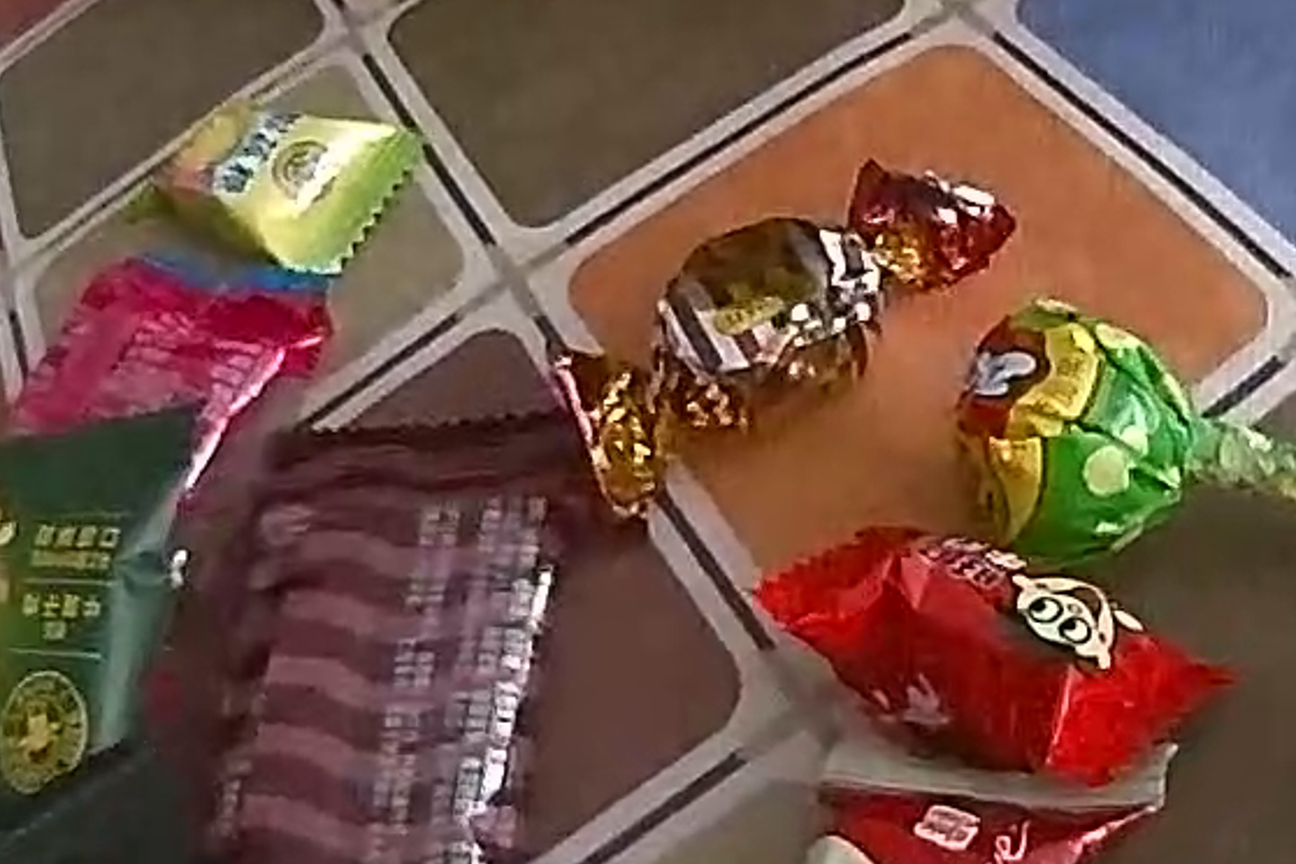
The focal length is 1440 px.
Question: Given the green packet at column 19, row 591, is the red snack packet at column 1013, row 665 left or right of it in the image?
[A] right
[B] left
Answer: A

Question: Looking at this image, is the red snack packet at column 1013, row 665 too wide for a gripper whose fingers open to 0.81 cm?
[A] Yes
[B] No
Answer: A

